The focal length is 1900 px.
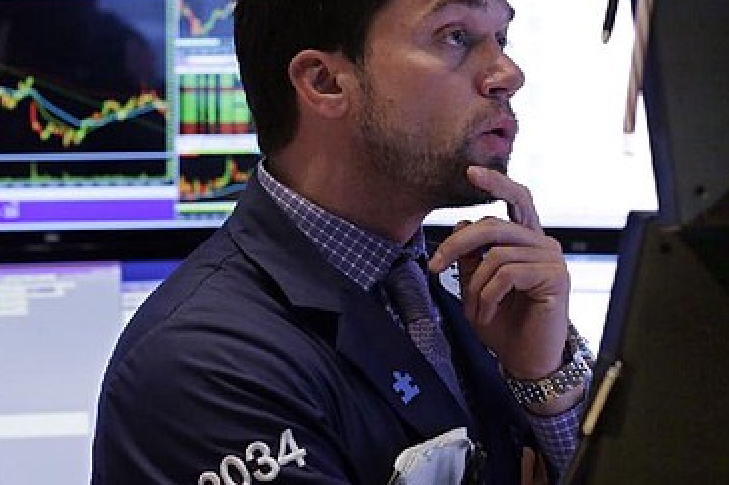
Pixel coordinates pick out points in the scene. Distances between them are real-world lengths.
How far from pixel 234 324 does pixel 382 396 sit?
0.49ft

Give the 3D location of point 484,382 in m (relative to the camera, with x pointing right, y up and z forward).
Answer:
(0.12, -0.14, 1.85)

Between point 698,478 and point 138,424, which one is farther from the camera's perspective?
point 138,424

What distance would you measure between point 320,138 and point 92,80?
871mm

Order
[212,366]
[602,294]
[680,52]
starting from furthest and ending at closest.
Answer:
[602,294] → [212,366] → [680,52]

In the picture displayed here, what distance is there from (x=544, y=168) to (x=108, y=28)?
0.63m

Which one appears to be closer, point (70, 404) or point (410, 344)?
point (410, 344)

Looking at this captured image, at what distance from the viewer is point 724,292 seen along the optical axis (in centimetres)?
108

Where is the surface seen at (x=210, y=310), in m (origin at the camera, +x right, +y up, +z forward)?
(-0.13, -0.06, 1.65)

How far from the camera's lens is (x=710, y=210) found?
3.53ft

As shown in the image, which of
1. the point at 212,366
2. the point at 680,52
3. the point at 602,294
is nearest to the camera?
the point at 680,52

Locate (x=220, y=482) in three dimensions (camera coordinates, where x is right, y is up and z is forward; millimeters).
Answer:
(-115, -191, 1519)

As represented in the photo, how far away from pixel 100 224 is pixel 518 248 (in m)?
1.03

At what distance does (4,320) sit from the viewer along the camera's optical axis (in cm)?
261

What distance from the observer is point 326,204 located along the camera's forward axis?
71.4 inches

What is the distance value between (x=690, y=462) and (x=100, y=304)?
5.37 feet

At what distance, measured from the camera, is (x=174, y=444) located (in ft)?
5.13

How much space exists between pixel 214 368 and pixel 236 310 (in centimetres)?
9

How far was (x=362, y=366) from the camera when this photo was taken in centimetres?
167

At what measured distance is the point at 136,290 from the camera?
2.63 meters

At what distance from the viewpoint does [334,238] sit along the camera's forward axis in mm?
1789

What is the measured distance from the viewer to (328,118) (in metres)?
1.81

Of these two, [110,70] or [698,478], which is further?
[110,70]
